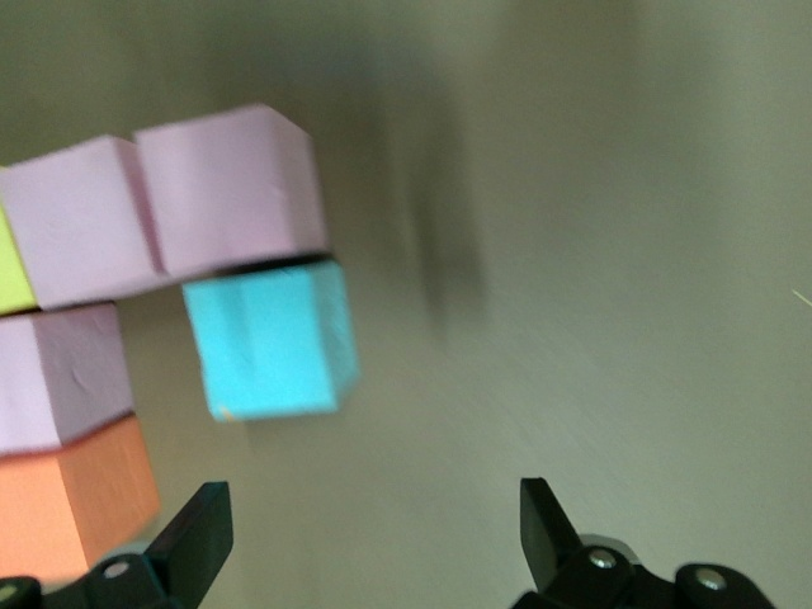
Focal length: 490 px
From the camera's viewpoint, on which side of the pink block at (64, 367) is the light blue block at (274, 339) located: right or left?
right

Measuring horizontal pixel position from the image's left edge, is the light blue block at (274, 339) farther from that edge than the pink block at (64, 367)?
yes

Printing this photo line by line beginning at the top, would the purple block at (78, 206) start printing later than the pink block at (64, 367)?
no

